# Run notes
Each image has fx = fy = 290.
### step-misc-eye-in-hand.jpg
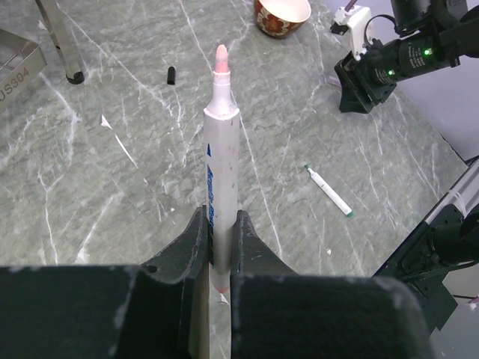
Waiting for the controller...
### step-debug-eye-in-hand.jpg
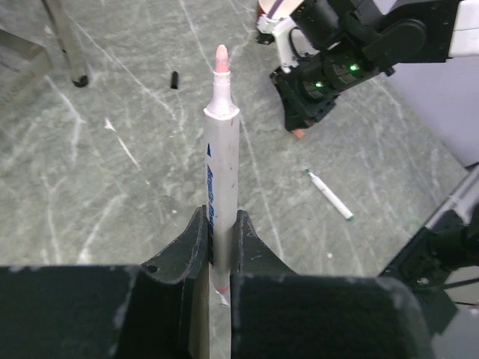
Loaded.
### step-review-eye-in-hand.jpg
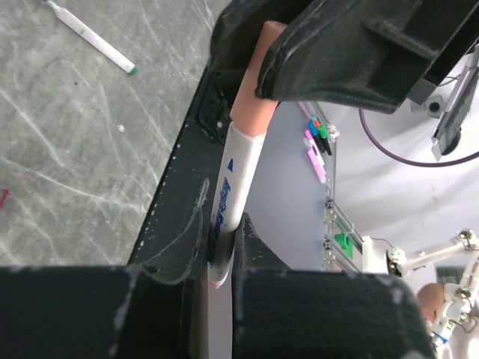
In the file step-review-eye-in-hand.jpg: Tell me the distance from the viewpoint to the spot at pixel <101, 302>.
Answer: 3.1 centimeters
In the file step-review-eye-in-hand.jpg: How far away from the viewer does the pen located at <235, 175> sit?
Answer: 10.4 centimeters
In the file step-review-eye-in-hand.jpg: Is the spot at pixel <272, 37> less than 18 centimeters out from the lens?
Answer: yes
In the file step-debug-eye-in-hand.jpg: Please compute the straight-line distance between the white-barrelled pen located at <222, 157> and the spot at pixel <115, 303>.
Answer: 7.3 centimeters
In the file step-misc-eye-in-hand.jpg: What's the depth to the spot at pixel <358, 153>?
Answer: 54.8 centimeters
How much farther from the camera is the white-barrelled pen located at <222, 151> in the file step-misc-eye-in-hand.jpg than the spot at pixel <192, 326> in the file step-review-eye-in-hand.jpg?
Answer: 4.1 centimeters
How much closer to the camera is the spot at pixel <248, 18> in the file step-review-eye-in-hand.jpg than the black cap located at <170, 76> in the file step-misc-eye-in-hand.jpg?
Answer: 41.0 centimeters
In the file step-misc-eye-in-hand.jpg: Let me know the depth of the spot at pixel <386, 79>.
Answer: 44.7 centimeters
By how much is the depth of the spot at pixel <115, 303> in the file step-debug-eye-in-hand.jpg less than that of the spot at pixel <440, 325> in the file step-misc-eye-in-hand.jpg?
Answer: 42.4 centimeters
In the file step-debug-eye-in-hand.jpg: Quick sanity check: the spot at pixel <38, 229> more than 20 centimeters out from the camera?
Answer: yes
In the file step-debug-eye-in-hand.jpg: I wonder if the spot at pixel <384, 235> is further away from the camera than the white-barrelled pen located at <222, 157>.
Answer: yes
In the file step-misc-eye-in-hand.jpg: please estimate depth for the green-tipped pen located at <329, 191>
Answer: 48.3 centimeters
